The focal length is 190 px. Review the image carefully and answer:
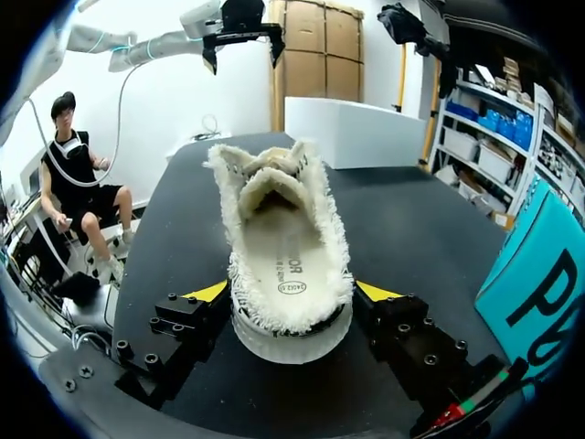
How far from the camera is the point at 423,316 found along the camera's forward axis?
63mm

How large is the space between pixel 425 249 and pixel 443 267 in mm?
37

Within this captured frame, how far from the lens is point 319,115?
402mm

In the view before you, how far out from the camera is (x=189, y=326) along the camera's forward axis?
0.205 ft

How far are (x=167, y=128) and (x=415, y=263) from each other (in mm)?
1685

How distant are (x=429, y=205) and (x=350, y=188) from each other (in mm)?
161

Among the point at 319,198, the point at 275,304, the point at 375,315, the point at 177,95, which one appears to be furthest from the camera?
the point at 177,95

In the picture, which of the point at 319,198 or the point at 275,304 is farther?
the point at 319,198

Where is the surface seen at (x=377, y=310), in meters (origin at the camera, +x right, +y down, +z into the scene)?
(0.038, 0.042, 0.073)

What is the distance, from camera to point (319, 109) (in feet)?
1.29

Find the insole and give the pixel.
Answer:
(285, 265)

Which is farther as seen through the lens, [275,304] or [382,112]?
[382,112]

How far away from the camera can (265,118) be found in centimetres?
138.9

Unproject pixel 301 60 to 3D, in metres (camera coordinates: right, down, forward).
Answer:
(0.065, -1.160, 1.093)

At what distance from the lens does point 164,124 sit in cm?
115.2

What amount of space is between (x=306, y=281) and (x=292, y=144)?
500 millimetres

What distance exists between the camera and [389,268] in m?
0.19

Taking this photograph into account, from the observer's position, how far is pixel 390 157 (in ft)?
1.39
